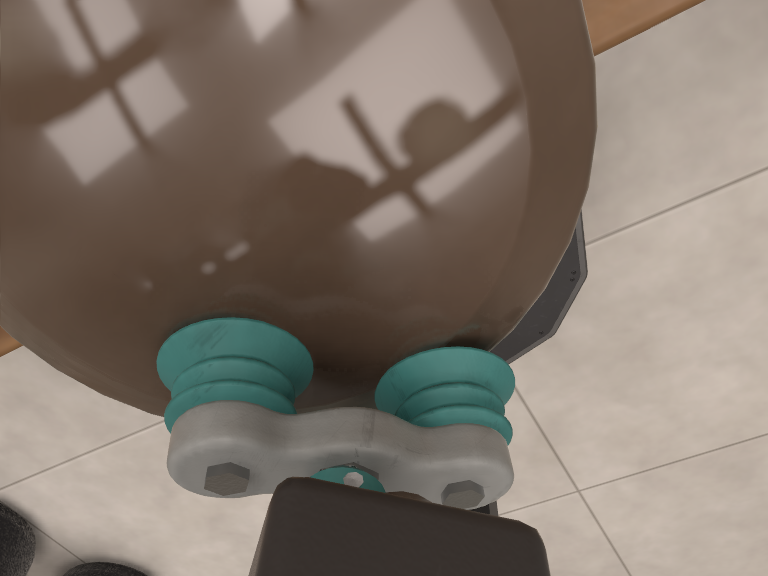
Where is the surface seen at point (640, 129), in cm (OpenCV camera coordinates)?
(50.6, -31.2, 133.2)

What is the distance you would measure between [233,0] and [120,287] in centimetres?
5.9

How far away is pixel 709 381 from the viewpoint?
1.712 metres

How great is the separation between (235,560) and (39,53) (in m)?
2.374

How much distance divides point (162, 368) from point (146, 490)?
2106mm

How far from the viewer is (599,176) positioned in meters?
1.393

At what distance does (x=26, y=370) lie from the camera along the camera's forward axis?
177.0 centimetres

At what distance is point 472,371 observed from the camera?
0.484 feet

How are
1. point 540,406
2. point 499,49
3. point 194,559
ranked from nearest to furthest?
point 499,49 < point 540,406 < point 194,559

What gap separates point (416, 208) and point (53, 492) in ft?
7.491

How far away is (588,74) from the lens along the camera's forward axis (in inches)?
4.96

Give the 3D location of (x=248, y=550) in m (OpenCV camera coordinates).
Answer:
(-0.443, 0.859, 2.210)

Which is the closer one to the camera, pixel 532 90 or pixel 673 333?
pixel 532 90

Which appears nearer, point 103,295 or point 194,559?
point 103,295

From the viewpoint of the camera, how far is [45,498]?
6.842ft

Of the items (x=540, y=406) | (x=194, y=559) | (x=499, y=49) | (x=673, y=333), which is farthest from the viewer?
(x=194, y=559)

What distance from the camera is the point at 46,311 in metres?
0.141

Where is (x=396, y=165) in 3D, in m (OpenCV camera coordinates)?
(0.002, -0.022, 0.120)

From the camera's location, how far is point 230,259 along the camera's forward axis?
126 mm

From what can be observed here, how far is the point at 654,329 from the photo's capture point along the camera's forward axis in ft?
5.318

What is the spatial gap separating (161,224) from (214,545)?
2302 mm

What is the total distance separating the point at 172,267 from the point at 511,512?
208.2cm

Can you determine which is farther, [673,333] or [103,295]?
[673,333]
